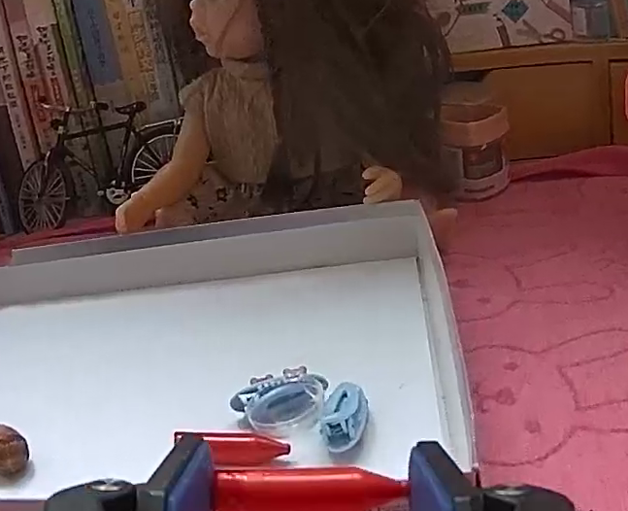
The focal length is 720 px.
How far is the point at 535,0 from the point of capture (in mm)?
486

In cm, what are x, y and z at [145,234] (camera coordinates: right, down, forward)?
(-9.8, -1.3, 41.5)

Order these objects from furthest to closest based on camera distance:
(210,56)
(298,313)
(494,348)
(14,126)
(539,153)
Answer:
(14,126), (539,153), (210,56), (298,313), (494,348)

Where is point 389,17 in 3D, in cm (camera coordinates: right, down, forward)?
(4.3, -13.5, 39.4)

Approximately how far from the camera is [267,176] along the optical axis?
0.46 meters

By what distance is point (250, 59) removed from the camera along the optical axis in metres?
0.43

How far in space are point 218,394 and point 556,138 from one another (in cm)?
33.1

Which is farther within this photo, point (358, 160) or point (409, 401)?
point (358, 160)

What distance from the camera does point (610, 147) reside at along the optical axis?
1.632 ft

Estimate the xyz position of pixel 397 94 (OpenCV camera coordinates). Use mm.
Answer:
(48, -93, 411)

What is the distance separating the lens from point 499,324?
0.33 m

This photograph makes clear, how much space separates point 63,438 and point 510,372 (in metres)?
0.19

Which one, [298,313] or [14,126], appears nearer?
[298,313]

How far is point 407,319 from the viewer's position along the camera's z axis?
34.5 centimetres

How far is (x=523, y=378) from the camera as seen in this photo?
292 mm

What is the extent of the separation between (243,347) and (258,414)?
6.8cm

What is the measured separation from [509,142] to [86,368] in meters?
0.33

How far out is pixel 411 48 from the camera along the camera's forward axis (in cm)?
40.3

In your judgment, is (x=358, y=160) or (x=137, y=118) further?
(x=137, y=118)

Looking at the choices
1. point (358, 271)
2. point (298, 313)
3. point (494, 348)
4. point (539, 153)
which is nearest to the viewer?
point (494, 348)

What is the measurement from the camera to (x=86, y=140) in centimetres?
56.1

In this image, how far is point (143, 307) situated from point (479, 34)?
0.991ft

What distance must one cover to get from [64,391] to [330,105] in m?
0.22
